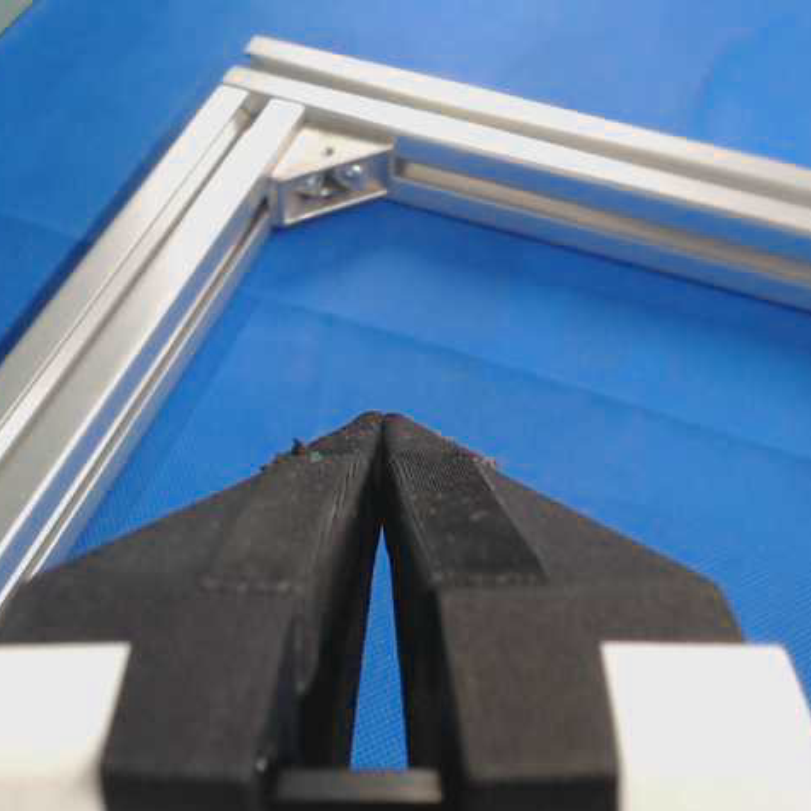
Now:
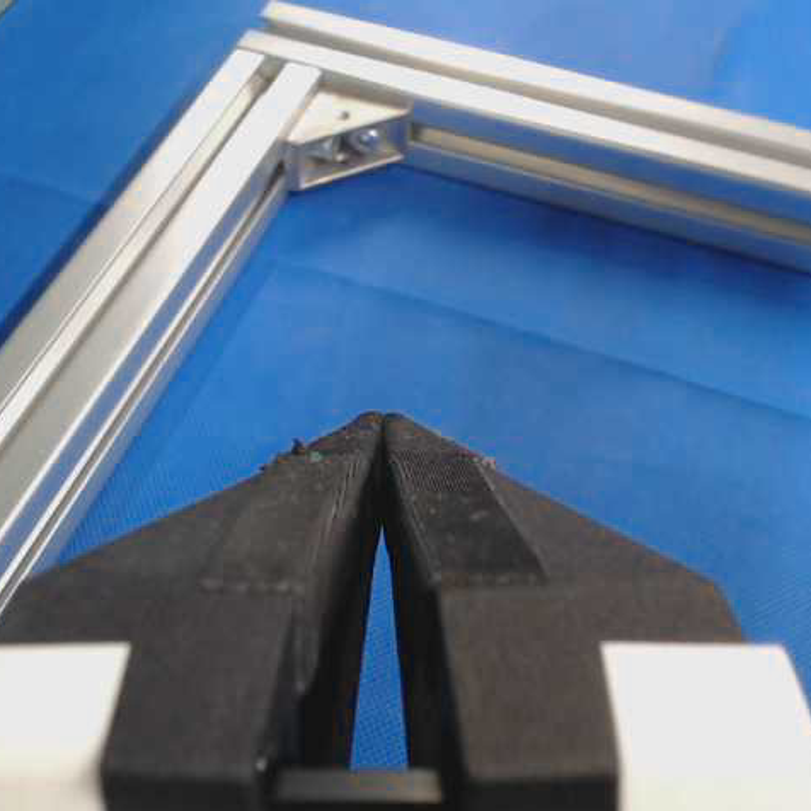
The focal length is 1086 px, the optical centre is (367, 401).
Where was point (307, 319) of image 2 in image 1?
[291, 353]
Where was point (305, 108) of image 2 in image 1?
[290, 144]
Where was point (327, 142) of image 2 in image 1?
[312, 178]
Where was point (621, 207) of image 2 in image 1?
[605, 242]
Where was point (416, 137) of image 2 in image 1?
[401, 172]
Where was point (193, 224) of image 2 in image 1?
[177, 258]
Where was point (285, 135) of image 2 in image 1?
[269, 171]
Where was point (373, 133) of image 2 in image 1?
[358, 169]
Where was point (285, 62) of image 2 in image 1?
[269, 98]
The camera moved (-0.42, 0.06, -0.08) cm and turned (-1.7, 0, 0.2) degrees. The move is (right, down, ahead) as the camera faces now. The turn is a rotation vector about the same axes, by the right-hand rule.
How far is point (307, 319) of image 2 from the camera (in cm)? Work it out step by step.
Same point in image 1: (291, 353)
Lens distortion: small
Corrected for the turn = (291, 353) rotated by (1.7, 0, -0.2) degrees = (291, 321)
Parallax in x = 291 − 307 = -16 px
Pixels from centre = 291 − 367 = -76 px
Depth = (focal length × move right − pixels from centre × move ahead) ÷ parallax = (1086 × (-0.42) − (-76) × (-0.08)) ÷ (-16) = (-456.12 − 6.08) ÷ (-16) = -462.2 ÷ (-16) = 28.9 cm
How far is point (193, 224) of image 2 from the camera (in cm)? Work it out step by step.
Same point in image 1: (177, 258)
Lens distortion: small
Corrected for the turn = (177, 258) rotated by (1.7, 0, -0.2) degrees = (176, 226)
Parallax in x = 176 − 193 = -17 px
Pixels from centre = 176 − 367 = -191 px
Depth = (focal length × move right − pixels from centre × move ahead) ÷ parallax = (1086 × (-0.42) − (-191) × (-0.08)) ÷ (-17) = (-456.12 − 15.28) ÷ (-17) = -471.4 ÷ (-17) = 27.7 cm
